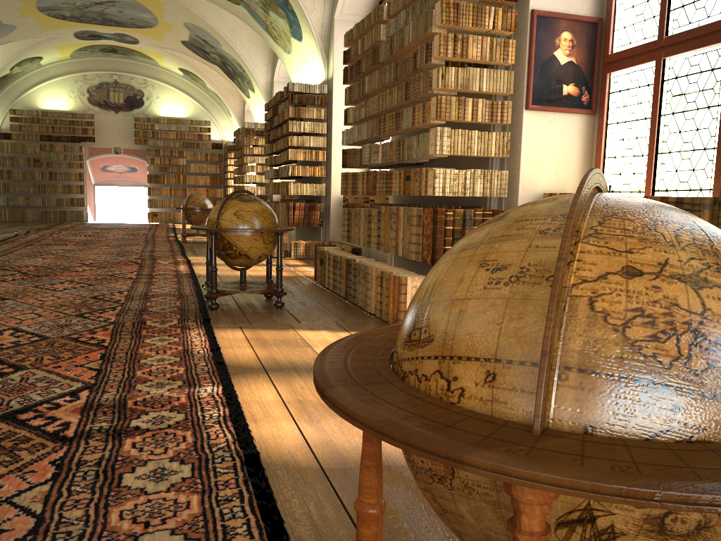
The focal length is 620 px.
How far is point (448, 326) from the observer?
1239 mm

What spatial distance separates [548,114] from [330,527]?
17.5ft

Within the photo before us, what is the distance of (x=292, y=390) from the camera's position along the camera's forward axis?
4.44 meters

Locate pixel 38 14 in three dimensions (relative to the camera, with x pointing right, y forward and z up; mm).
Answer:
(-10842, 21012, 9035)

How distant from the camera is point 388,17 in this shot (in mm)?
7887

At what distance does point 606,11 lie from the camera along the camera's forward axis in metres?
6.56

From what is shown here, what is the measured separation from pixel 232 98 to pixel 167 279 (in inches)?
795

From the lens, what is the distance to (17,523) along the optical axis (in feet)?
8.28

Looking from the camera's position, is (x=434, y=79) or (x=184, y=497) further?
(x=434, y=79)

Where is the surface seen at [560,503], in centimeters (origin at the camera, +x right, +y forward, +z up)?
(35, 108, -38)

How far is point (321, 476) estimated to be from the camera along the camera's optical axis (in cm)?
308

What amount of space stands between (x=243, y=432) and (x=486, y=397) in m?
2.67

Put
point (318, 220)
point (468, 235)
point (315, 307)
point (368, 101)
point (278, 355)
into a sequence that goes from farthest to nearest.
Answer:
1. point (318, 220)
2. point (368, 101)
3. point (315, 307)
4. point (278, 355)
5. point (468, 235)

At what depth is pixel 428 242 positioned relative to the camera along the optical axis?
652 cm

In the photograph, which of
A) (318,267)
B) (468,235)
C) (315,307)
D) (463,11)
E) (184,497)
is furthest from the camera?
(318,267)

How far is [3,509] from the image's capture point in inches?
104

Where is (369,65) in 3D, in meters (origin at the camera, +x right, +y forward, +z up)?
(0.12, 8.28, 2.89)

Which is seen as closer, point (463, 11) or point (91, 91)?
point (463, 11)

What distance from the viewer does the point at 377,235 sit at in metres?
8.16

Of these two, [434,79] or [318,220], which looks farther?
[318,220]

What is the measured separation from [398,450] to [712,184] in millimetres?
3849

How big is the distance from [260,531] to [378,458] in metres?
1.03

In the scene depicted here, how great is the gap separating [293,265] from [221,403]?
8.71 metres
